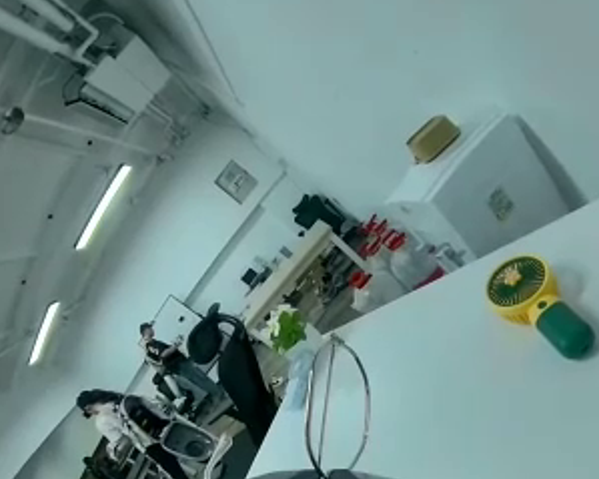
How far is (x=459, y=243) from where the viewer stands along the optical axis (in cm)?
62.4

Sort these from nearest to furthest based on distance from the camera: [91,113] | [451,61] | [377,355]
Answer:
1. [377,355]
2. [451,61]
3. [91,113]

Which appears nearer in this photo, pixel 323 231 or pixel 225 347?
pixel 225 347

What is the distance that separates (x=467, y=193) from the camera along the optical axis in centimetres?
59.1

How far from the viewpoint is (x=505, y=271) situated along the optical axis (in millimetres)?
302

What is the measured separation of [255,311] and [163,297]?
347.5 centimetres

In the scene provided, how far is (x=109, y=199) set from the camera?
3.781 metres

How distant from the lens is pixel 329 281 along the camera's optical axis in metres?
3.951

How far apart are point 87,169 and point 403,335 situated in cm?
470.6

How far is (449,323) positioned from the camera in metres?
0.382

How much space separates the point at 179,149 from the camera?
5.104 m

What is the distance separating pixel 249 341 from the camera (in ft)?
4.438

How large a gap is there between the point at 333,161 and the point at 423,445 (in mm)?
2404

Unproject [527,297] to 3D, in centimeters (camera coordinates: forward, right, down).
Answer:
(25.5, 23.0, 4.7)

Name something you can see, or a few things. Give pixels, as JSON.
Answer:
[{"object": "wire glasses", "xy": [337, 391]}]

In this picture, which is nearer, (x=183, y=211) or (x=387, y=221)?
(x=387, y=221)

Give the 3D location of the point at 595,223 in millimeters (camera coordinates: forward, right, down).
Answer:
(279, 353, -43)

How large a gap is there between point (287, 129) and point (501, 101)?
230.7cm
